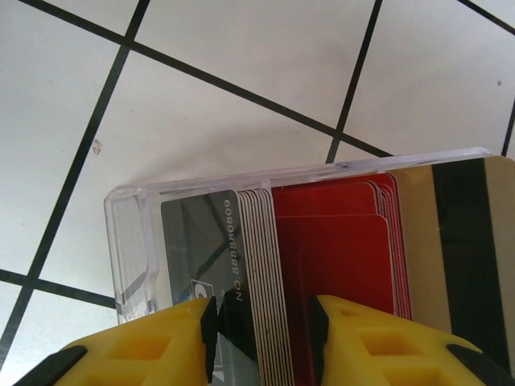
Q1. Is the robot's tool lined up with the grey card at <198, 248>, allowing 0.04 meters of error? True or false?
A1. True

